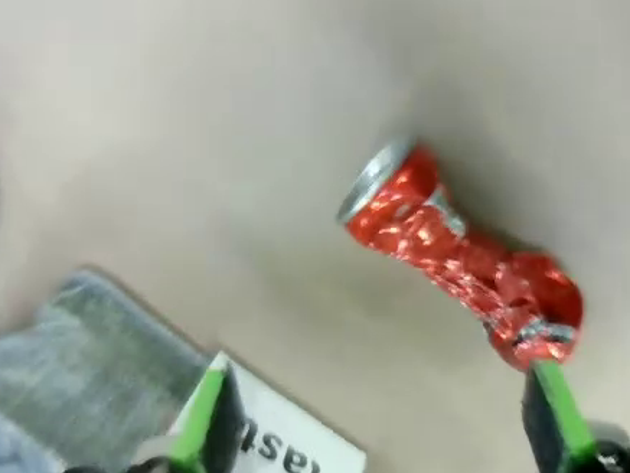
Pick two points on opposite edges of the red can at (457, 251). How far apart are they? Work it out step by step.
True span ≈ 12.8 cm
Endpoints: (363, 170), (572, 350)
Span in the image = √((572 − 363)² + (350 − 170)²) = 276 px
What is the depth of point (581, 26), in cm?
22.5
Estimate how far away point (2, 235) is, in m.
0.260
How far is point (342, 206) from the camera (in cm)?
25.1
